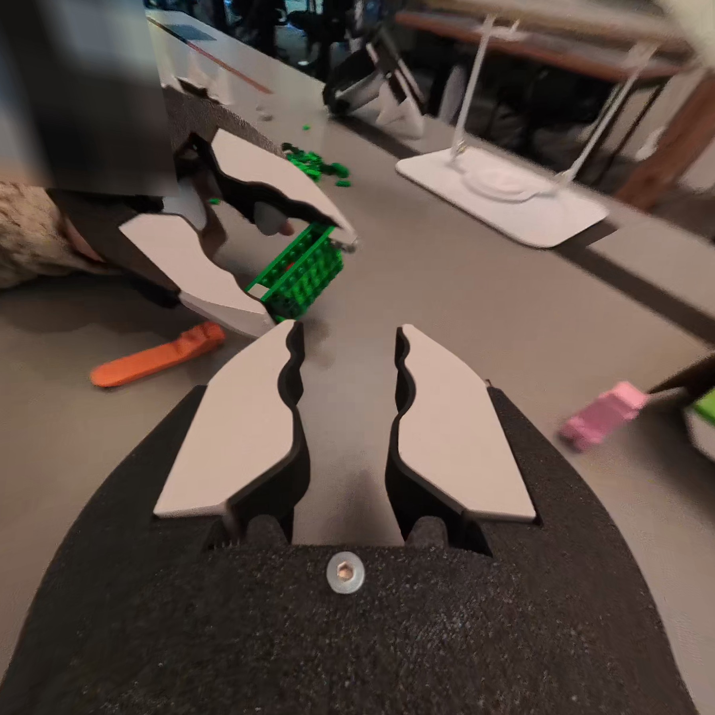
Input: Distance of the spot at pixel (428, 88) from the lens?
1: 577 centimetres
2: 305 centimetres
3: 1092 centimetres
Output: 2
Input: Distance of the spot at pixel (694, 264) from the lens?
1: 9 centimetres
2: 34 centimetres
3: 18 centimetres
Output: 2
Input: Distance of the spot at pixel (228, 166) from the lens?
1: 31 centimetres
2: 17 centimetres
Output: 2
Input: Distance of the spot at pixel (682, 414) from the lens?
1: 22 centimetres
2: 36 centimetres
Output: 1
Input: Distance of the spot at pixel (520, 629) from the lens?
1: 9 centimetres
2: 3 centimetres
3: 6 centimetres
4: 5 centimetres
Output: 4
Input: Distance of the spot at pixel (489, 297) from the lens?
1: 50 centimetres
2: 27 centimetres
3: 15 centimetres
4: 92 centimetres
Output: 2
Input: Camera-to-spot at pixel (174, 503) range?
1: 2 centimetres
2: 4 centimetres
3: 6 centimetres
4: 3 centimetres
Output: 3
